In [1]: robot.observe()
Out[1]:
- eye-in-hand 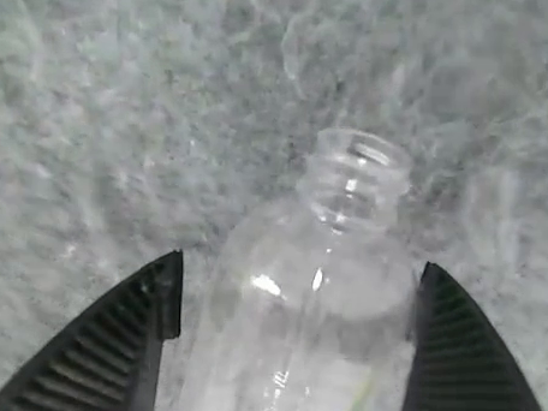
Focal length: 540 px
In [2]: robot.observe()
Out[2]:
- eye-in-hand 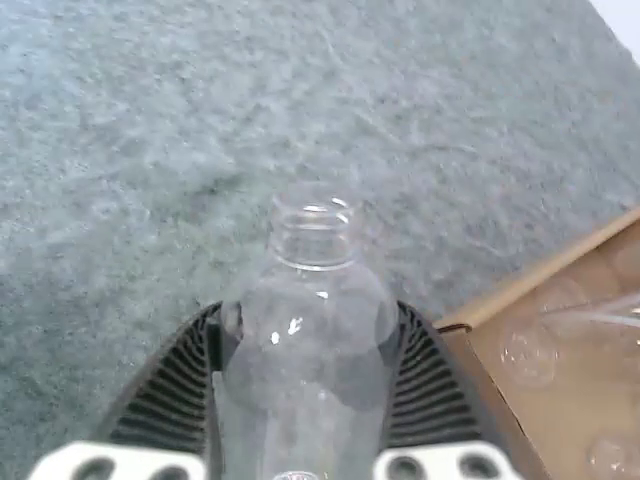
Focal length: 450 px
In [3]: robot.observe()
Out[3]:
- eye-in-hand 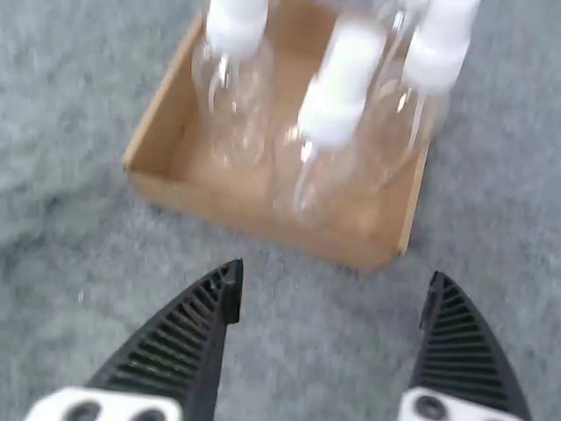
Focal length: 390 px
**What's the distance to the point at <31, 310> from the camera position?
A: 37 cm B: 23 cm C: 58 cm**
B

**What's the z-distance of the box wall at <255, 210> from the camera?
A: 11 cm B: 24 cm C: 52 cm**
B

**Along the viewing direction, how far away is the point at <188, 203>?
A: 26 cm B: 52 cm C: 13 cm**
A

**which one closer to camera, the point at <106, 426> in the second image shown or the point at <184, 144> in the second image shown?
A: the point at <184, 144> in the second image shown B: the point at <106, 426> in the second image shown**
B

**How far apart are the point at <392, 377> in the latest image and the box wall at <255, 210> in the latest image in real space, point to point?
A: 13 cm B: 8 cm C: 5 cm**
A

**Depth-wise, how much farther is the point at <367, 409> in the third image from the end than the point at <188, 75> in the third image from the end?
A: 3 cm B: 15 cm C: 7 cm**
A

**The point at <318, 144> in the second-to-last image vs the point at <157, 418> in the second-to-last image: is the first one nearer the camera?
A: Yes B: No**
B

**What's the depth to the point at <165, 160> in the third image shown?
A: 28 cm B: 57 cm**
A

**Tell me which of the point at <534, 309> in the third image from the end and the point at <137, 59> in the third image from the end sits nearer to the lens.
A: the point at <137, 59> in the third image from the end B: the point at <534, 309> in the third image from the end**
A

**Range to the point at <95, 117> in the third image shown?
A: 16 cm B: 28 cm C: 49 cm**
B

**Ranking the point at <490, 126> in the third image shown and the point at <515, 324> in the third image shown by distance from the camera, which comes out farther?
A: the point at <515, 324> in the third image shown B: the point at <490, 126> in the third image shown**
B

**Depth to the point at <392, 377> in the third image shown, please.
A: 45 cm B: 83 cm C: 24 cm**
C

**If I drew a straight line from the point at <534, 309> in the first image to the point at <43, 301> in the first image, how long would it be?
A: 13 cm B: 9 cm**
A

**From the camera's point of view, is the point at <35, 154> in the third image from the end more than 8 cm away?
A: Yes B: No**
A

